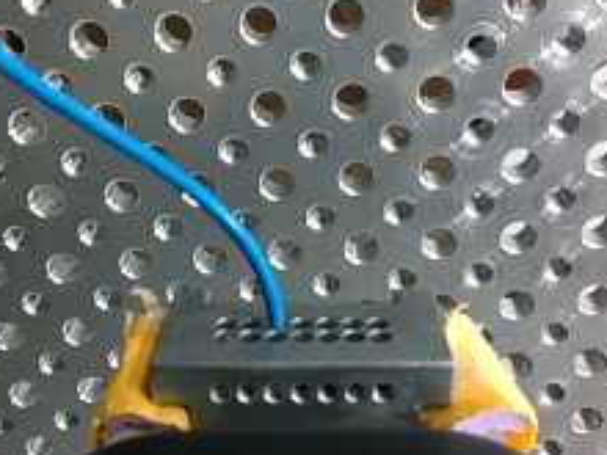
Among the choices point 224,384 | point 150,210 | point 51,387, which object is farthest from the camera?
point 51,387

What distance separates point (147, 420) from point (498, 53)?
125 millimetres

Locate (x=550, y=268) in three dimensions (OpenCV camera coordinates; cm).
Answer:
(6.5, 1.1, 22.2)

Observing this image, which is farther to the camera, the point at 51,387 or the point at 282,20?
the point at 51,387

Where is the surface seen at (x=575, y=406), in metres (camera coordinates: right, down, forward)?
(0.077, 0.051, 0.239)

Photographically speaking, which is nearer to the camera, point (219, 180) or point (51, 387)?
point (219, 180)

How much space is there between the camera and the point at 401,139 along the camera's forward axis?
0.207m

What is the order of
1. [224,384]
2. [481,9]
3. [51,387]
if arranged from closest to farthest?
[224,384]
[481,9]
[51,387]

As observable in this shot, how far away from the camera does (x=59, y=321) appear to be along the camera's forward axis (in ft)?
0.753

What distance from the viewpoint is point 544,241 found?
216 millimetres

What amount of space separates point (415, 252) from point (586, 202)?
0.145 feet

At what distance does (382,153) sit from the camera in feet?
0.675

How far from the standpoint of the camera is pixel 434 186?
210 mm

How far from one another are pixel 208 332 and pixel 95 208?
0.350ft

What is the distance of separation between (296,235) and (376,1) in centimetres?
6.3

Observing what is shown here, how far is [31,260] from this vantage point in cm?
22.2

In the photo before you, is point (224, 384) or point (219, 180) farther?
point (219, 180)

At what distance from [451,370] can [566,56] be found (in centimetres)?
11.1

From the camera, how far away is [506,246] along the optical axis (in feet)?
0.716

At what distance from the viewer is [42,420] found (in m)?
0.246

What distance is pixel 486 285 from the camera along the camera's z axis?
0.222 m

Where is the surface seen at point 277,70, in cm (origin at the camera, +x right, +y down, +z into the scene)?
(-0.6, -3.7, 19.7)

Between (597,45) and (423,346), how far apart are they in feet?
0.367
